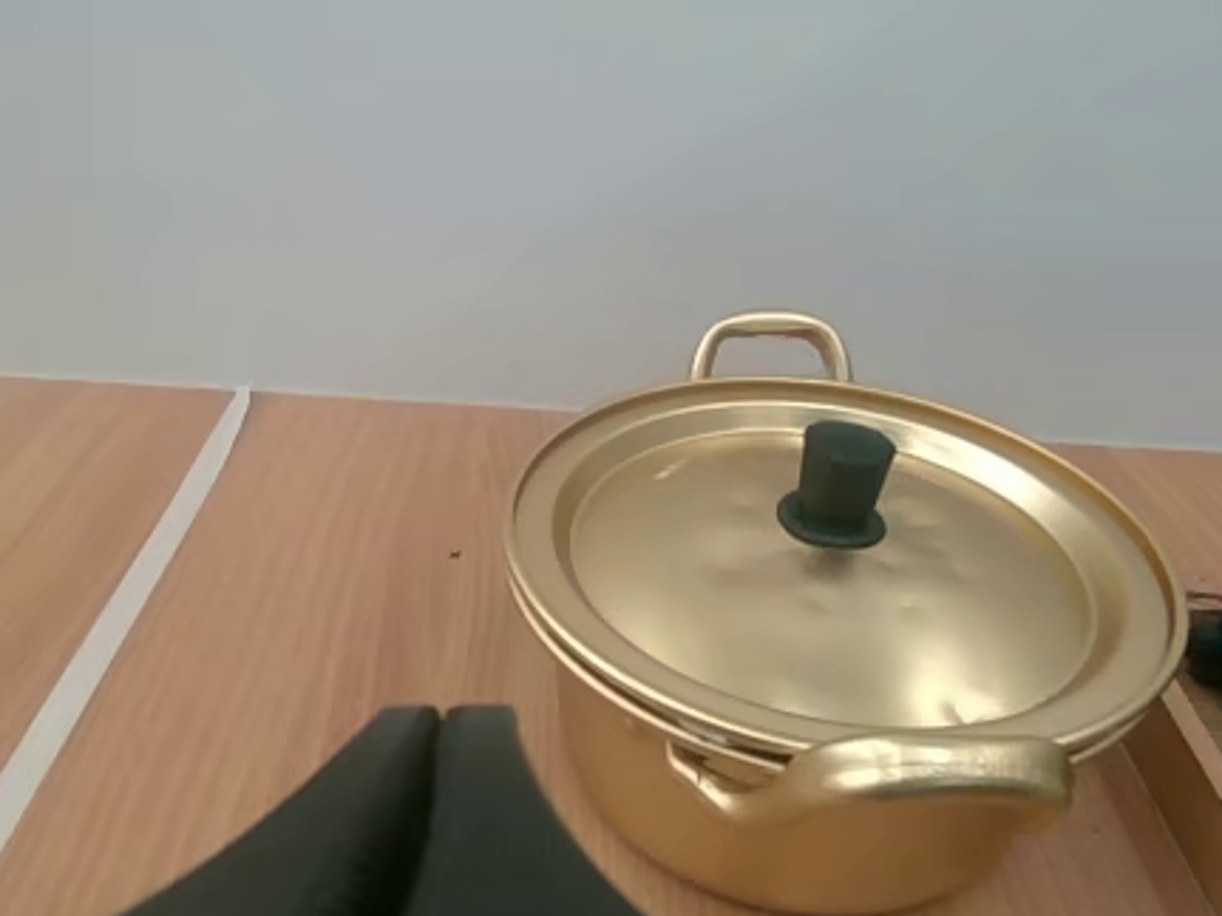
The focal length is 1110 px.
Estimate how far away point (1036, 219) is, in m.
0.452
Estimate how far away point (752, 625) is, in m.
0.259
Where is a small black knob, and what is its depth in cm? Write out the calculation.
Pixel: (846, 460)
Opposite edges: (827, 547), (844, 423)
Span in pixels = √((844 − 827)² + (547 − 423)²) = 125 px
Real span ≈ 3.2 cm
Depth = focal length × real span ÷ span in pixels = 1110 × 3.2 ÷ 125 = 28.4 cm
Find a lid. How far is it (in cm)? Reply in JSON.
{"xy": [795, 560], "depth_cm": 27.7}
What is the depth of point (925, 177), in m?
0.444
